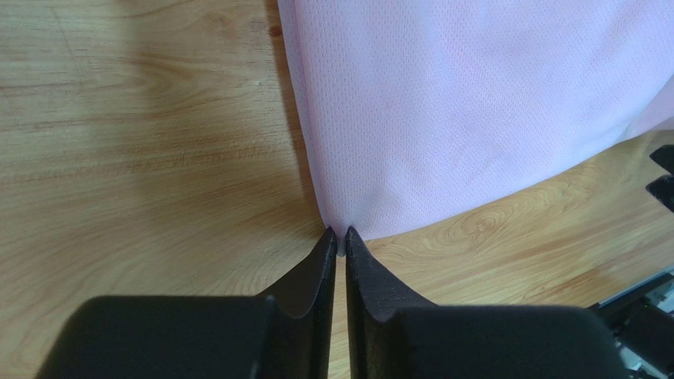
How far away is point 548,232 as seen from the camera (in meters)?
0.250

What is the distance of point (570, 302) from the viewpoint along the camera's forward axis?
342 mm

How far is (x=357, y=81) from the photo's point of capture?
0.391 feet

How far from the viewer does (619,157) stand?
0.246 meters

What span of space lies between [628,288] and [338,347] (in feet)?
1.370

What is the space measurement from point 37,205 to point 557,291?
37.1 centimetres

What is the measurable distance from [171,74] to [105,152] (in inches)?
1.19

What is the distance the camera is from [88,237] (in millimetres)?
107

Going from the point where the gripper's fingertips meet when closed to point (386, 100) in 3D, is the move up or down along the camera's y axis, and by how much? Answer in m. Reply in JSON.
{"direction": "up", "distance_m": 0.053}

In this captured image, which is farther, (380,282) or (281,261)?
(281,261)

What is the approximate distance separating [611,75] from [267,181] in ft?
0.626

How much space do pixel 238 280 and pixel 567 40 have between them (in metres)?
0.181

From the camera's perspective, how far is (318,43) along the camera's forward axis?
10.7 centimetres

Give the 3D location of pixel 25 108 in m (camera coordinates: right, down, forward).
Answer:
(-0.080, -0.022, 0.086)

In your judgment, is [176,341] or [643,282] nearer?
[176,341]

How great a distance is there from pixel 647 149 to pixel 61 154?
35.8cm

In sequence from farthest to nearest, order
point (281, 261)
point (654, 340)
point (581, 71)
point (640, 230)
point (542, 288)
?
1. point (654, 340)
2. point (640, 230)
3. point (542, 288)
4. point (581, 71)
5. point (281, 261)

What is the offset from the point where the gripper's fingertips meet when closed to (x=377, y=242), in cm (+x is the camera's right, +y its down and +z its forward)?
(1.9, 0.6, 2.1)

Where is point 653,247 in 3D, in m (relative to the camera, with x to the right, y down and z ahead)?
(0.356, 0.062, 0.386)

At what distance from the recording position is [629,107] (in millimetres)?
201

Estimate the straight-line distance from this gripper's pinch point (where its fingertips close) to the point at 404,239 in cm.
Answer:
4.5

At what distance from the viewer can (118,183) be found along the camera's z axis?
0.341ft

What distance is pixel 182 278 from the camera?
0.423ft

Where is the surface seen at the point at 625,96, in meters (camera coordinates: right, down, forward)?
(0.163, -0.055, 0.195)

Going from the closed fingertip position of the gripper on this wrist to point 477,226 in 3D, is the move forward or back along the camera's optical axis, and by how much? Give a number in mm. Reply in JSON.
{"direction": "forward", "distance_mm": 54}

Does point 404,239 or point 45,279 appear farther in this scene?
point 404,239

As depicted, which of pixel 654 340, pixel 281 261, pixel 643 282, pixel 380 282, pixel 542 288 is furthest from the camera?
pixel 643 282
